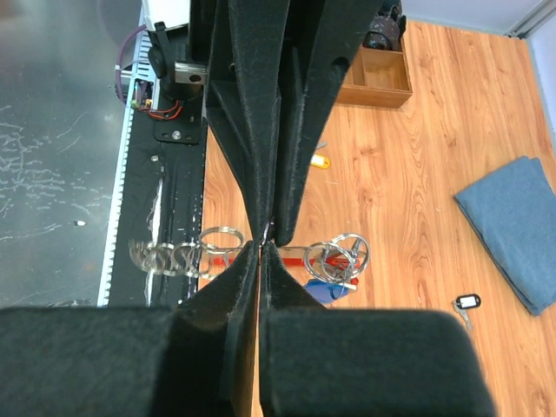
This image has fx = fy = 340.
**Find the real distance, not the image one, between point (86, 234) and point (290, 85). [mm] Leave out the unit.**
449

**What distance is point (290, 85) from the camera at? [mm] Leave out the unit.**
130

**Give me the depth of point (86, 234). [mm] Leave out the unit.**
475

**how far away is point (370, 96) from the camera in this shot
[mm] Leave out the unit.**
610

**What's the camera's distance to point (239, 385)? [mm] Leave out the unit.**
65

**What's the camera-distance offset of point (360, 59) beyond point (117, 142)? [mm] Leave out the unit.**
92

